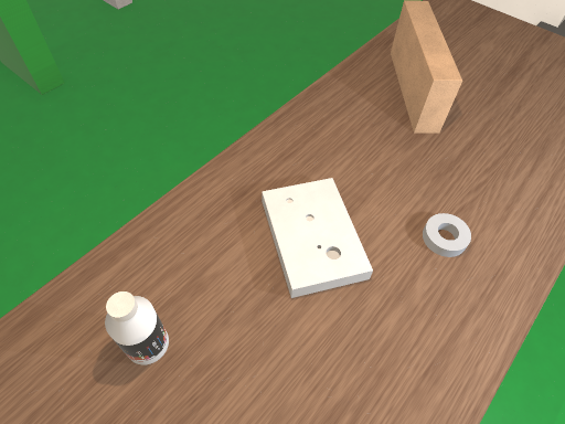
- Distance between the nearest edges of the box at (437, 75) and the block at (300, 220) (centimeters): 21.5 cm
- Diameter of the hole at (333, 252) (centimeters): 2.2 cm
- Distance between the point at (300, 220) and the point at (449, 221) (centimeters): 23.4 cm
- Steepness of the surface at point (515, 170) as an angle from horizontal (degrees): 0 deg
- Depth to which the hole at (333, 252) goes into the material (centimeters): 1.1 cm
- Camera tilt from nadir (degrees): 36 deg
